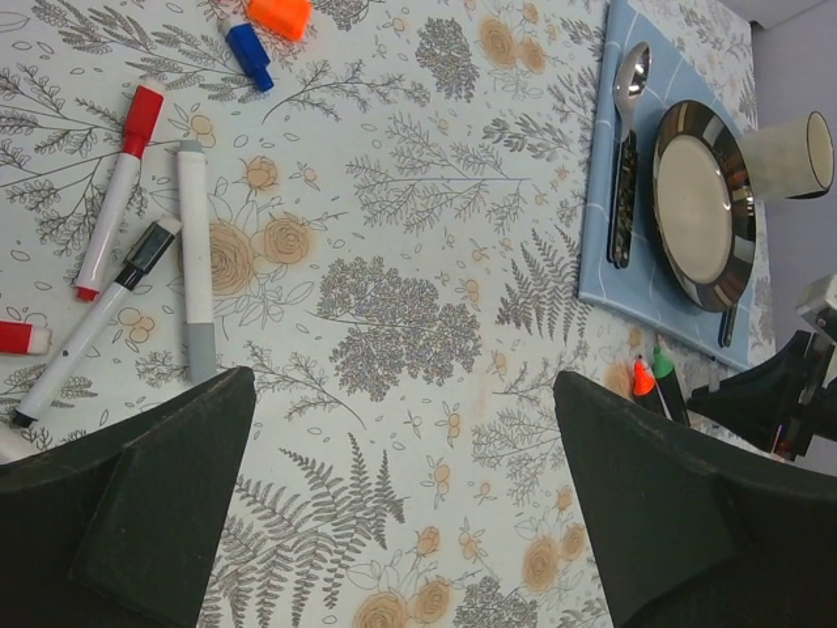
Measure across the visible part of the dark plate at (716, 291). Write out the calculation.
Actual size ≈ 22.0 cm
Edges: (704, 105), (704, 309)
Apparent size = 309 − 105 = 204 px
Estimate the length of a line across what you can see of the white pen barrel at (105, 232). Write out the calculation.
Actual size ≈ 6.6 cm
Edges: (87, 288), (132, 156)
Apparent size = √((132 − 87)² + (288 − 156)²) = 139 px
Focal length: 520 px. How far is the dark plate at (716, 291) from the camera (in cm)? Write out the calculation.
Depth = focal length × actual size / apparent size = 520 × 22.0 / 204 = 56.1 cm
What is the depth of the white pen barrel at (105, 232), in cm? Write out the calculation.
Depth = focal length × actual size / apparent size = 520 × 6.6 / 139 = 24.7 cm
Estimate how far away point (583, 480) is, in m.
0.126
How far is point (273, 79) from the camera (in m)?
0.294
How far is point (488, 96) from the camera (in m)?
0.394
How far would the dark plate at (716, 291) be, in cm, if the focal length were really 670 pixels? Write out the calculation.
Depth = focal length × actual size / apparent size = 670 × 22.0 / 204 = 72.3 cm
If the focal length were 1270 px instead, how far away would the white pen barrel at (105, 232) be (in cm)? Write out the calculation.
Depth = focal length × actual size / apparent size = 1270 × 6.6 / 139 = 60.3 cm
